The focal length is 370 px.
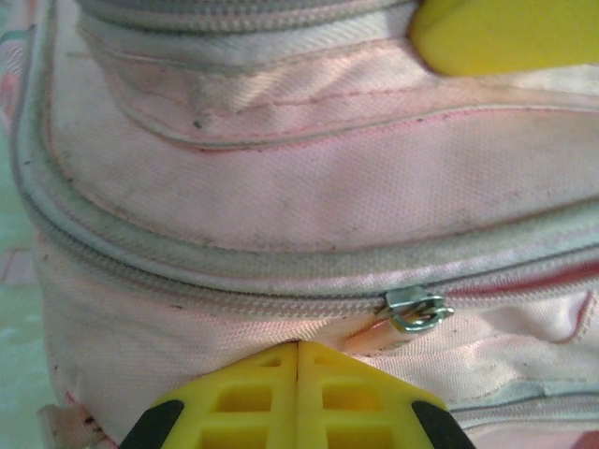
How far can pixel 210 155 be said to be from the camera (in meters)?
0.077

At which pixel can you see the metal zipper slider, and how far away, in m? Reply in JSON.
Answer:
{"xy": [418, 311], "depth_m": 0.074}

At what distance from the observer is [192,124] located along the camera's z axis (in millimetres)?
75

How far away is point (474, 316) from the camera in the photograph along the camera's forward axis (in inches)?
3.43

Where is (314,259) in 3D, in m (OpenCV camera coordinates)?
(0.004, 0.006, 0.073)

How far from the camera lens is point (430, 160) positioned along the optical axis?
0.075m

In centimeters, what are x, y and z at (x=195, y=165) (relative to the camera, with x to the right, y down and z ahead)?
(-2.1, -1.3, 7.7)

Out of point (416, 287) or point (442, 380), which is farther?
point (442, 380)

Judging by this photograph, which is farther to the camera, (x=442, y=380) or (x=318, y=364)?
(x=442, y=380)

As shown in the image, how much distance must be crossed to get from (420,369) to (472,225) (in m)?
0.046

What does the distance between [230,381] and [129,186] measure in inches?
1.81

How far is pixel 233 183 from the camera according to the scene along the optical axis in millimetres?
76

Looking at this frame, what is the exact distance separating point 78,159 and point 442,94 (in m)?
0.081

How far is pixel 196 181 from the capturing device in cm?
7.6

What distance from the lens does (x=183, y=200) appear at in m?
0.076

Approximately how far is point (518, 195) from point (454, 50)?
0.100 feet

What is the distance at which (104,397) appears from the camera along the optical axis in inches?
3.61
